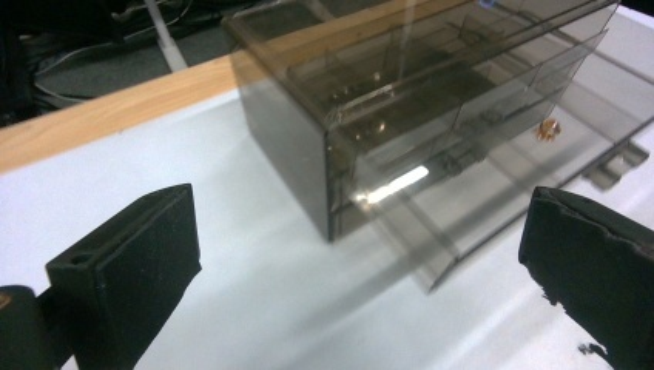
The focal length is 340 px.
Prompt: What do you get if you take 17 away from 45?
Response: Taking 17 away from 45 leaves 28.

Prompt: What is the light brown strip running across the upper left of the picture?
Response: It is a wooden edge along the white surface.

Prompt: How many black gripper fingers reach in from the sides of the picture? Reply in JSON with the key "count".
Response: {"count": 2}

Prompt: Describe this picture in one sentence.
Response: A see-through, smoky-grey plastic box with drawers sits on a white surface with a wooden edge, seen between two black gripper fingers.

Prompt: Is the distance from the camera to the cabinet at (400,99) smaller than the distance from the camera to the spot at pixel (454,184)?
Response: yes

